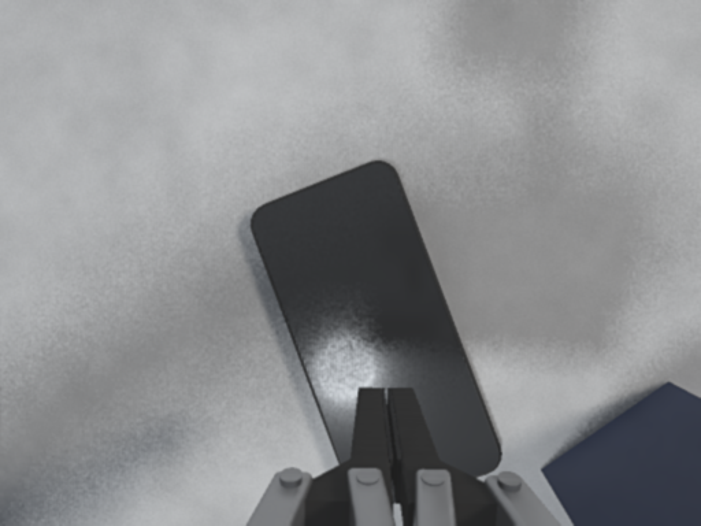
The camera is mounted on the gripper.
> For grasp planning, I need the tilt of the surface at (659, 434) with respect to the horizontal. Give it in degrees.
90
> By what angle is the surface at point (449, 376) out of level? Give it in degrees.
0
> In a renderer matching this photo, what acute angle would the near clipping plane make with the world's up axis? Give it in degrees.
83
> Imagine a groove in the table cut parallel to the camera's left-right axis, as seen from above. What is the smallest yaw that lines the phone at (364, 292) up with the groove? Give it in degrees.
69
